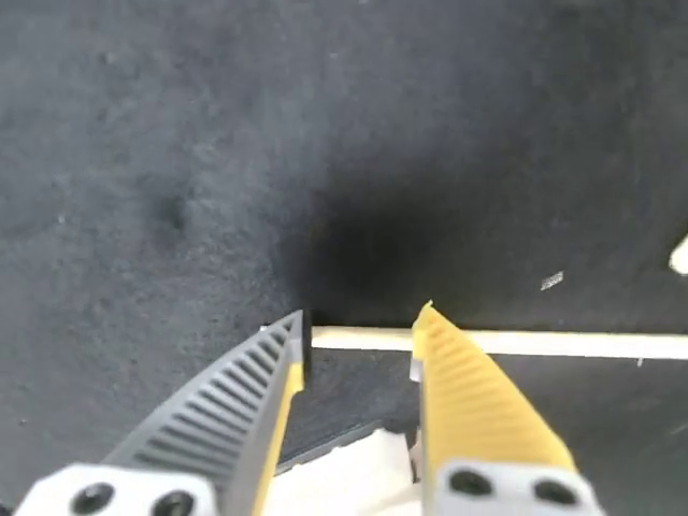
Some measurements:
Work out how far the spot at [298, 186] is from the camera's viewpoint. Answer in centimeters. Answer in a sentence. The depth of the spot at [298, 186] is 10.8 centimeters.
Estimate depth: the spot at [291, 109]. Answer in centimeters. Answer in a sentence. Along the camera's viewing axis, the spot at [291, 109] is 9.9 centimeters out.
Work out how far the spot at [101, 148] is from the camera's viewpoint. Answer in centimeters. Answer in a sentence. The spot at [101, 148] has a depth from the camera of 10.1 centimeters.
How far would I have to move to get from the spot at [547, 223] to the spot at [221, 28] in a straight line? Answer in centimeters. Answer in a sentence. The straight-line distance between the spot at [547, 223] and the spot at [221, 28] is 8.4 centimeters.
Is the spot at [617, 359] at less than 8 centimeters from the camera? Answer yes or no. no
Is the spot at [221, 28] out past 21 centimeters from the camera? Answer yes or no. no
